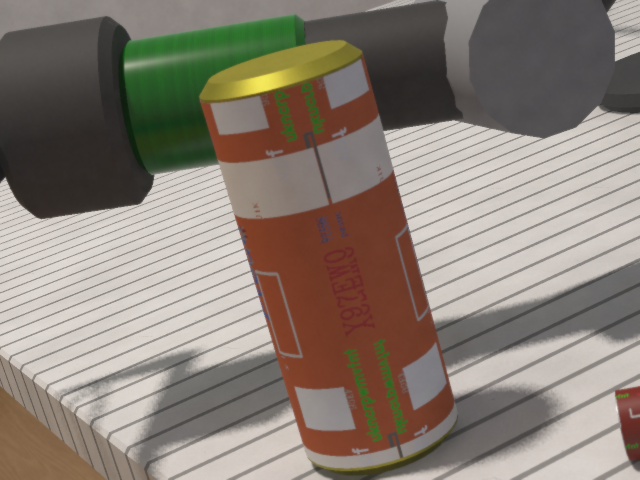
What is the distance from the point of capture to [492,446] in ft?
1.44

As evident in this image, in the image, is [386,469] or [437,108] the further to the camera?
[437,108]

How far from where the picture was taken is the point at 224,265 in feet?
2.40

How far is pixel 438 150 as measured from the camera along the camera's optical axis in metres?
0.85

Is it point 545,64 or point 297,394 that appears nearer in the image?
point 297,394

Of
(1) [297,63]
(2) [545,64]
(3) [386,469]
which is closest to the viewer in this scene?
(1) [297,63]

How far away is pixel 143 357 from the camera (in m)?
0.62

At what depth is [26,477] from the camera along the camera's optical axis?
98.79 inches

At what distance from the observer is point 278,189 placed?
41.5 cm

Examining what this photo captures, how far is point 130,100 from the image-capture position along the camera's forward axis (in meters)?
0.49

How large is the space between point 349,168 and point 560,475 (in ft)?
0.36

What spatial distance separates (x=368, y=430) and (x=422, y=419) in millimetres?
18

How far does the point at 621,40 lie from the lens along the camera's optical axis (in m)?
1.03

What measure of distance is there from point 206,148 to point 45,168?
0.06 meters

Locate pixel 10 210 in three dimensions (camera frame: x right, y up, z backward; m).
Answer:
(-0.235, 0.022, -1.041)

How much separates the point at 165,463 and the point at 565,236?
0.736ft

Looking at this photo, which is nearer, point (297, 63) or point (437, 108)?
point (297, 63)

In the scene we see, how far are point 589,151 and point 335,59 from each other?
36.7cm

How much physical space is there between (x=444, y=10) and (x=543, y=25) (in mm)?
38

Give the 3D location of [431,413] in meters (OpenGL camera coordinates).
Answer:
(0.036, -0.056, -0.441)

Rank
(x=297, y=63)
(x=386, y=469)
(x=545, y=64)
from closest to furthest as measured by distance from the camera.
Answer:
(x=297, y=63) < (x=386, y=469) < (x=545, y=64)

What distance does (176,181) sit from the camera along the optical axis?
0.98 metres

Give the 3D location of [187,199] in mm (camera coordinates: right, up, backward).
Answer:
(-88, 27, -911)
